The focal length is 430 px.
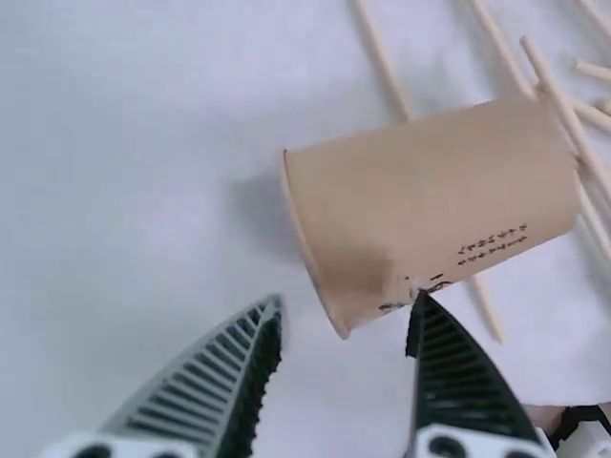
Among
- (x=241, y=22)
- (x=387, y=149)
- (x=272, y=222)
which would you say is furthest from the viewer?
(x=272, y=222)

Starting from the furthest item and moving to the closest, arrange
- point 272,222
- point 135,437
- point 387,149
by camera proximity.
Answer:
1. point 272,222
2. point 387,149
3. point 135,437

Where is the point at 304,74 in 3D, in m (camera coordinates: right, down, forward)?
(0.003, -0.056, 0.163)

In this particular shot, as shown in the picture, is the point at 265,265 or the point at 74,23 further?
the point at 265,265

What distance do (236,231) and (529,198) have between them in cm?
11.2

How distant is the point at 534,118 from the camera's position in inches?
4.98

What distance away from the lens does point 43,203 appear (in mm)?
183

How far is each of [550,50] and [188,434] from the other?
0.561 ft

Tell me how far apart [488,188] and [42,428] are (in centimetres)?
25.0

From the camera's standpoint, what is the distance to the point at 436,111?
0.550ft

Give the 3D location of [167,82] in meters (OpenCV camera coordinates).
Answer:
(-0.049, -0.053, 0.164)

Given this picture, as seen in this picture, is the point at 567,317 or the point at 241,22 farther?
the point at 567,317

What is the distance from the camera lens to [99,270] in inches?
7.69

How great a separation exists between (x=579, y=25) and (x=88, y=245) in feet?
0.695

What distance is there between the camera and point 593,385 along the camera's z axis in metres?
0.217

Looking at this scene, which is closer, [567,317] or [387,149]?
[387,149]

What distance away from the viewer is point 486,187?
0.121 metres

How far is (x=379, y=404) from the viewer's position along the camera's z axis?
0.733ft

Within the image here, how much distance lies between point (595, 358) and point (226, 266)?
18.3 cm

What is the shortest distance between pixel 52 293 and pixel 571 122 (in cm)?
22.9

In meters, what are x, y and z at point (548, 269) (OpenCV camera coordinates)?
(0.111, 0.020, 0.192)

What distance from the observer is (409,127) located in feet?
0.423

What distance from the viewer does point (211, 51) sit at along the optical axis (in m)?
0.160
